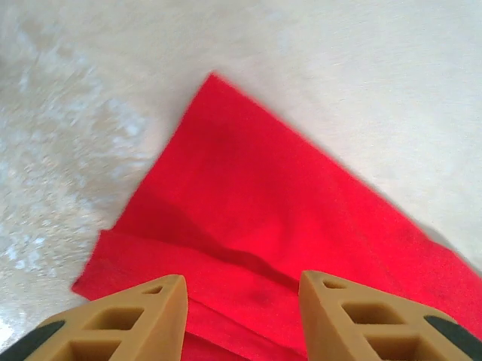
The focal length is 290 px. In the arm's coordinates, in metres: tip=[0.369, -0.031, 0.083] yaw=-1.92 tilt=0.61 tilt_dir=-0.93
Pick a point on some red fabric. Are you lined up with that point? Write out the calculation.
Red fabric: pixel (242, 207)
Where the gripper would land if it went straight down: (195, 248)
Gap right in the picture ≈ 0.025 m
Gap up in the picture ≈ 0.022 m
Picture right, in the arm's axes = (cos(yaw), sin(yaw)) = (cos(-1.92), sin(-1.92)) = (-0.342, -0.940)
Picture up, in the arm's axes = (-sin(yaw), cos(yaw)) = (0.940, -0.342)
Move = gap right · picture right + gap up · picture up = 0.025 · (-0.342, -0.940) + 0.022 · (0.940, -0.342) = (0.012, -0.031) m
New position = tip + move = (0.369, -0.031) + (0.012, -0.031) = (0.381, -0.062) m
Length of the move = √(0.012² + (-0.031)²) = 0.033 m
Lined up (within 0.02 m)? 0.033 ≥ 0.02, so no
